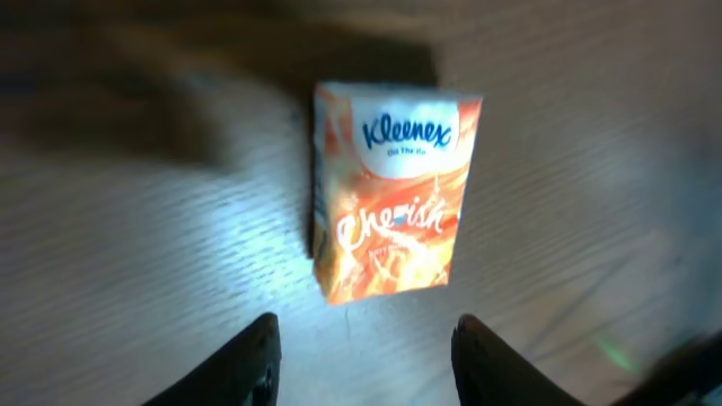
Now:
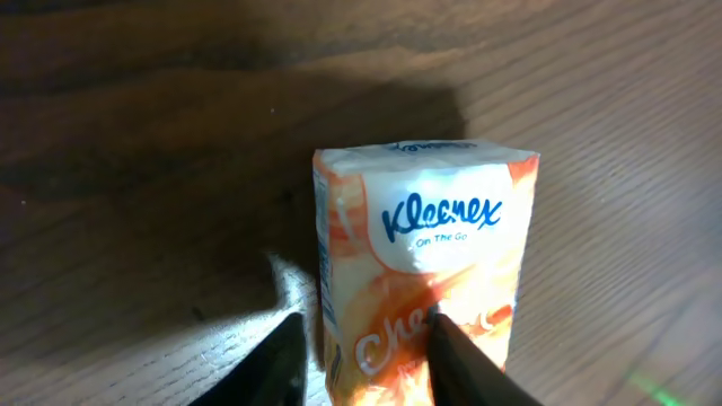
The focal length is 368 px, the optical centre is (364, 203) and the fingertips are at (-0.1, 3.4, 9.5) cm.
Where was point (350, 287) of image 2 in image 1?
[336, 179]
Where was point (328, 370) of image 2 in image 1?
[316, 255]
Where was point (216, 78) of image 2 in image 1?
[249, 21]
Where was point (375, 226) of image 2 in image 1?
[357, 135]
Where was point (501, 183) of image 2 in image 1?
[450, 114]
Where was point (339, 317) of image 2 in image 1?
[326, 205]
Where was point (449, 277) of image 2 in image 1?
[412, 186]
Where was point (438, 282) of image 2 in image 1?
[403, 188]
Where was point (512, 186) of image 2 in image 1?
[459, 118]
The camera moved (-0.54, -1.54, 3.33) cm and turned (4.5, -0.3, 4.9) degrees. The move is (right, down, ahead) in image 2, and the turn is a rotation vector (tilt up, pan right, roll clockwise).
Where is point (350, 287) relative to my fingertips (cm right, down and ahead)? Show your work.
Same point in image 1: (336, 179)
Lens distortion: small
With the camera's turn undone = (336, 179) rotated by (-4.5, 0.3, -4.9) degrees = (337, 210)
Parallax in y = 210 - 287 = -77 px
Pixels from centre = 210 - 203 = 7 px
Depth = (focal length · move down - pixels from centre · move ahead) / parallax = (368 · (-1.54) - 7 · 3.33) / (-77) = (-566.72 - 23.31) / (-77) = -590.03 / (-77) = 7.7 cm
Right of the camera = (x - centre x) · depth / focal length = (350 - 364) · 7.7 / 368 = -0.3 cm
Down from the camera = (y - centre y) · depth / focal length = (287 - 203) · 7.7 / 368 = 1.8 cm
From the fingertips = (right, down, depth) - fingertips = (-0.3, 1.8, 7.7) - (-0.1, 3.4, 9.5) = (-0.2, -1.6, -1.8) cm
Between the fingers? no
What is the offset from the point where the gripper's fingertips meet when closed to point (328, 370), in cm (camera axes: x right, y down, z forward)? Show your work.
Same point in image 1: (316, 255)
Lens distortion: small
With the camera's turn undone = (316, 255) rotated by (-4.5, 0.3, -4.9) degrees = (323, 289)
Parallax in y = 289 - 370 = -81 px
Pixels from centre = 289 - 203 = 86 px
Depth = (focal length · move down - pixels from centre · move ahead) / parallax = (368 · (-1.54) - 86 · 3.33) / (-81) = (-566.72 - 286.38) / (-81) = -853.1 / (-81) = 10.5 cm
Right of the camera = (x - centre x) · depth / focal length = (328 - 364) · 10.5 / 368 = -1.0 cm
Down from the camera = (y - centre y) · depth / focal length = (370 - 203) · 10.5 / 368 = 4.8 cm
From the fingertips = (right, down, depth) - fingertips = (-1.0, 4.8, 10.5) - (-0.1, 3.4, 9.5) = (-0.9, 1.4, 1.0) cm
Between the fingers? maybe
